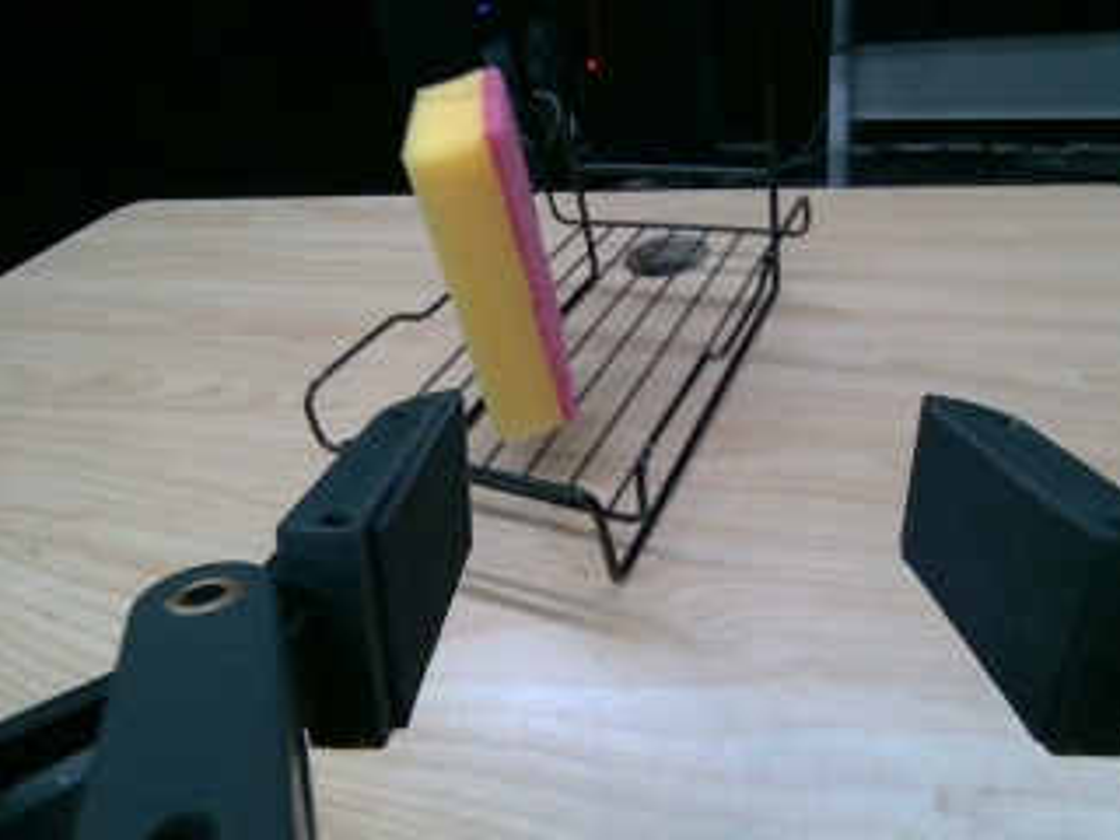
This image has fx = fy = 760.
Tell me the width of the sponge in the real world. In cm, please. No need to be exact. -> 3
Identify whichever of the sponge and the rack lies farther from the camera. -> rack
How long is the sponge at its longest point? In cm, please. No need to be exact. -> 12
